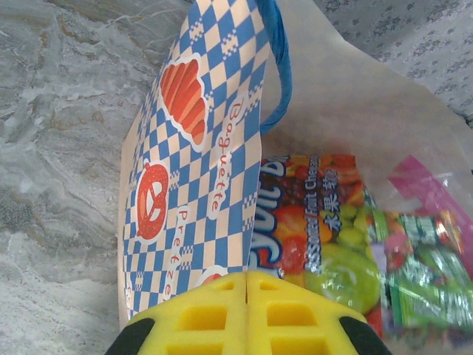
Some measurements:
How far in front of the tool tip does the multicoloured packet at column 317, row 236 sit along the tool axis, ignoring sideways offset?
Answer: 8.6 centimetres
Which way is the multicoloured packet at column 317, row 236 from the fingertips, left or right, and how far?
Answer: 4.8 centimetres to the right
